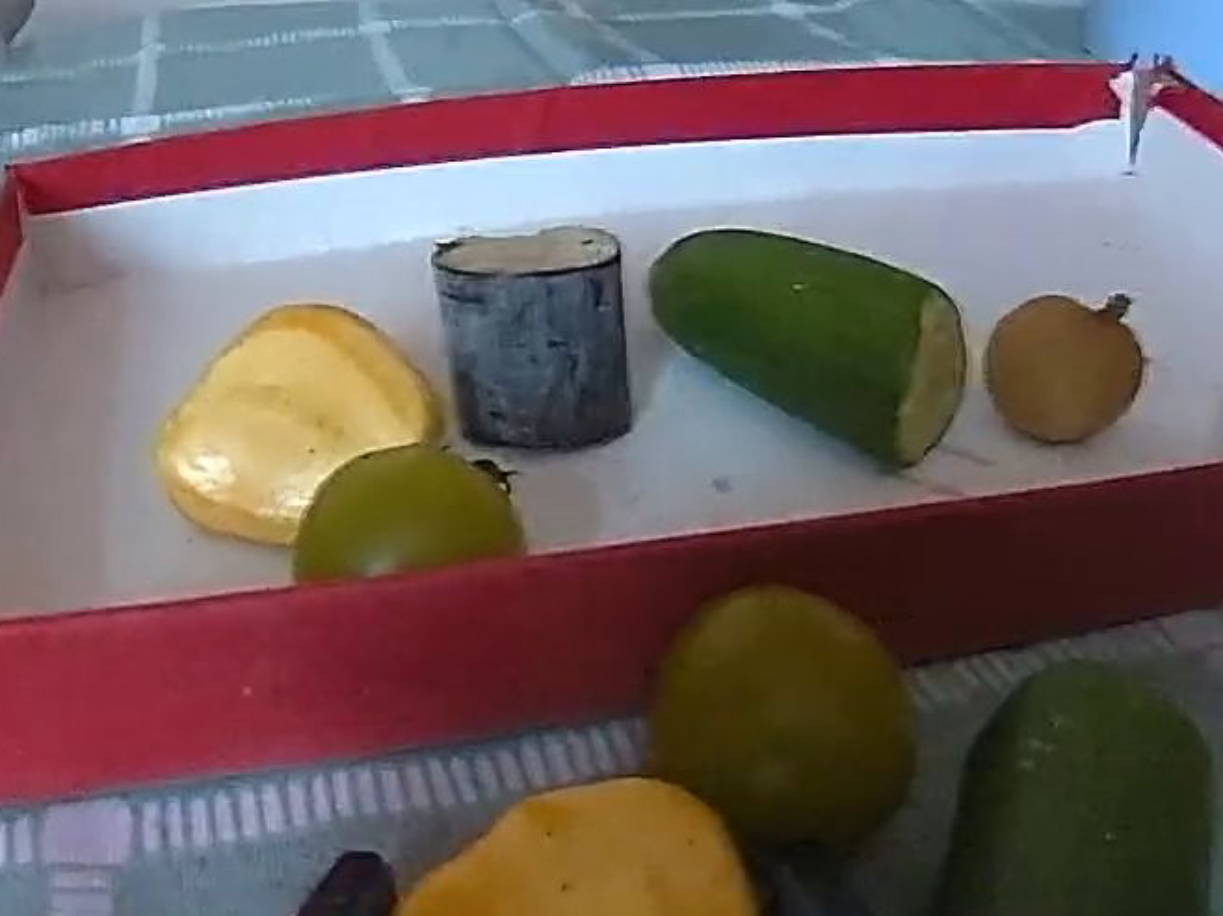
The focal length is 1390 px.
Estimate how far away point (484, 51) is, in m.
0.52
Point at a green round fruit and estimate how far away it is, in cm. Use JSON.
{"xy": [407, 513], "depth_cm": 19.2}
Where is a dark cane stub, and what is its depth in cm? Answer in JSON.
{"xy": [534, 337], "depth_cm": 24.9}
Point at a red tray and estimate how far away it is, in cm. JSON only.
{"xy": [407, 645], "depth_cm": 18.4}
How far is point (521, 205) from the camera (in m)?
0.35
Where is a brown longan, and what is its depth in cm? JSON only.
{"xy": [1064, 368], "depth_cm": 25.8}
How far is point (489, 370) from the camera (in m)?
0.25
